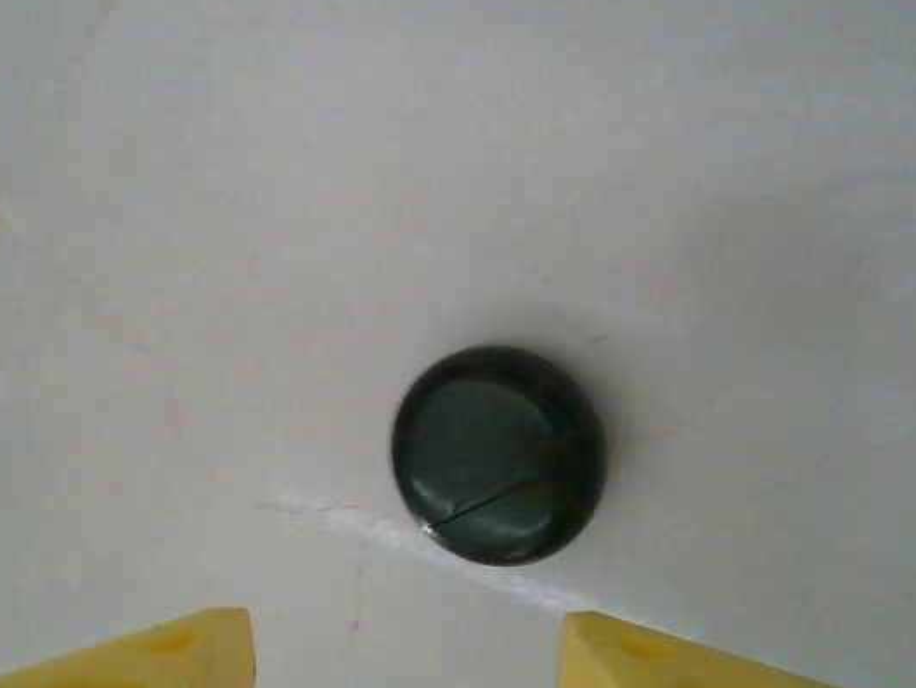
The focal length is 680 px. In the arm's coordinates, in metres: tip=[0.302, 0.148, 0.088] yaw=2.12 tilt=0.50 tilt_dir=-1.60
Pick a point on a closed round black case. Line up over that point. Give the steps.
Closed round black case: pixel (499, 453)
Going straight down, the gripper lands at: (517, 509)
Error right in the picture ≈ -0.005 m
Error up in the picture ≈ 0.011 m
Picture right, in the arm's axes = (cos(yaw), sin(yaw)) = (cos(2.12), sin(2.12)) = (-0.522, 0.853)
Picture up, in the arm's axes = (-sin(yaw), cos(yaw)) = (-0.853, -0.522)
Move = error right × picture right + error up × picture up = -0.005 × (-0.522, 0.853) + 0.011 × (-0.853, -0.522) = (-0.007, -0.010) m
New position = tip + move = (0.302, 0.148) + (-0.007, -0.010) = (0.295, 0.138) m
Distance to move = √((-0.007)² + (-0.010)²) = 0.012 m
Lined up to begin with (within 0.02 m)? 0.012 < 0.02, so yes
